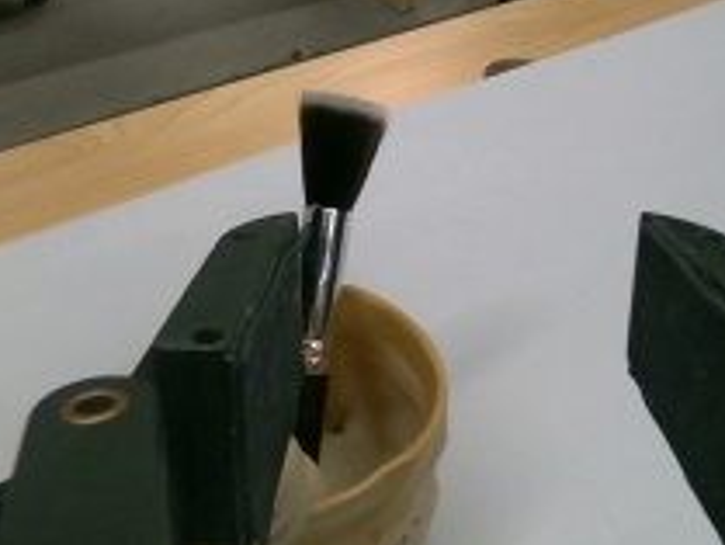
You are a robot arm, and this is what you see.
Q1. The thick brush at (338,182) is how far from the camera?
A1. 20.3 cm.

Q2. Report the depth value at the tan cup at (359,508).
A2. 18.0 cm.

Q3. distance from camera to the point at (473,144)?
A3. 39.2 cm.

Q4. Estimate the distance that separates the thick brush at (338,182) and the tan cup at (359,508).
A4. 8.3 cm.

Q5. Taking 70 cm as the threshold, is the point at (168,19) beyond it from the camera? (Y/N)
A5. Y.

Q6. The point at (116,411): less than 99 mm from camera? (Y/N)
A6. Y.

